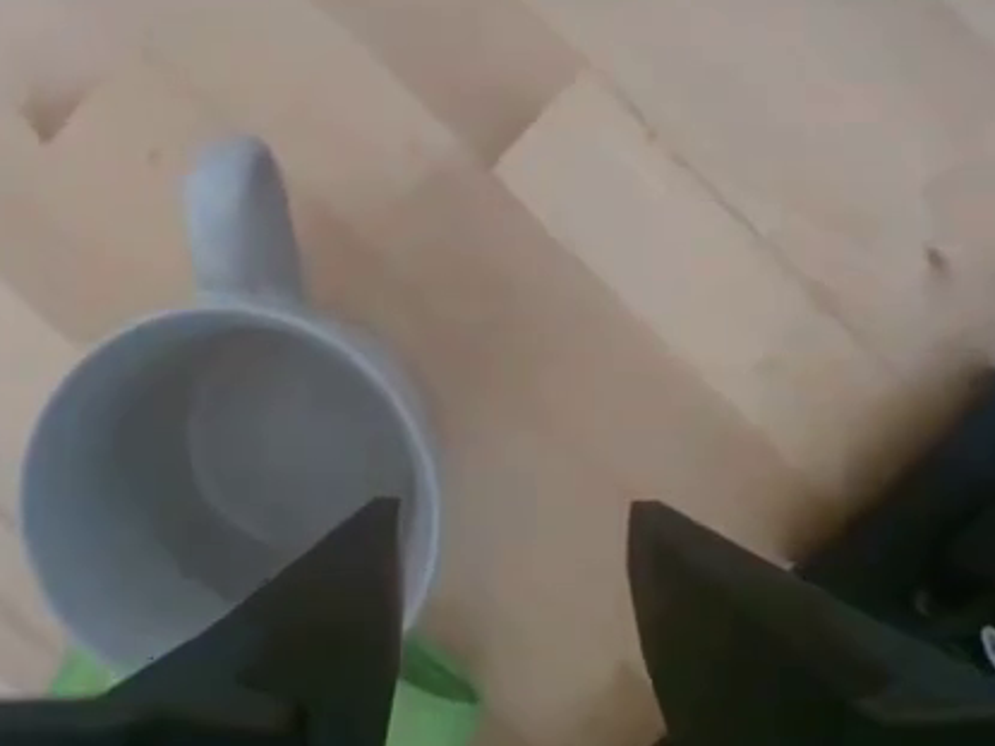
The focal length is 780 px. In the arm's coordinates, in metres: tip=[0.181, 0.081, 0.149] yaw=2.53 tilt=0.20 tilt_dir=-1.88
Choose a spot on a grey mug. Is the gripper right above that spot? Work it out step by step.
Grey mug: at (226, 471)
Where the gripper would land: (520, 377)
Error right in the picture: about -0.093 m
Error up in the picture: about -0.027 m
Picture right, in the arm's axes = (cos(yaw), sin(yaw)) = (cos(2.53), sin(2.53)) = (-0.819, 0.574)
Picture up, in the arm's axes = (-sin(yaw), cos(yaw)) = (-0.574, -0.819)
Move = error right * picture right + error up * picture up = -0.093 * (-0.819, 0.574) + (-0.027) * (-0.574, -0.819) = (0.092, -0.031) m
New position = tip + move = (0.181, 0.081) + (0.092, -0.031) = (0.273, 0.050) m
Distance to move = sqrt(0.092^2 + (-0.031)^2) = 0.097 m
Lined up (within 0.02 m)? 0.097 >= 0.02, so no
